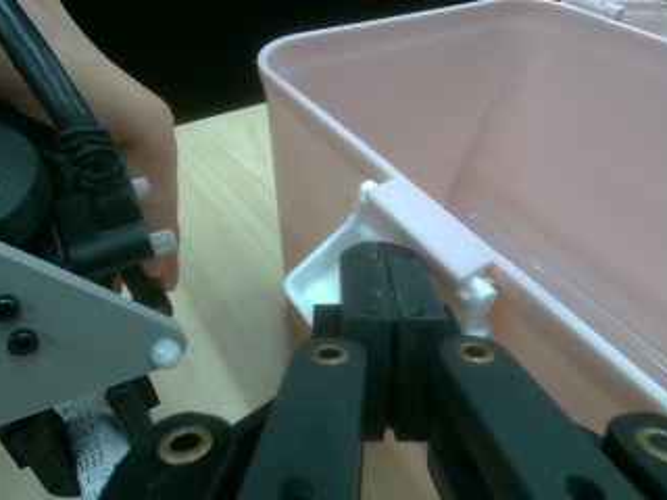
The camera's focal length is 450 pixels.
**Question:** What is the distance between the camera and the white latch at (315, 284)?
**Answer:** ~0.12m

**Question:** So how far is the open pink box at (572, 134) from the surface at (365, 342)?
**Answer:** ~0.21m

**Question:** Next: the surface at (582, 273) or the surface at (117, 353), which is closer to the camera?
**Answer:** the surface at (117, 353)

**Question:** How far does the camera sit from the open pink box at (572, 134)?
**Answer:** ~0.23m

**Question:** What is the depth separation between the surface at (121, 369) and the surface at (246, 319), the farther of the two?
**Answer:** ~0.16m

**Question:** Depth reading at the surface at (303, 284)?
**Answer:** ~0.12m

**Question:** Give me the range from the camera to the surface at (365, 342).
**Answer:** ~0.08m

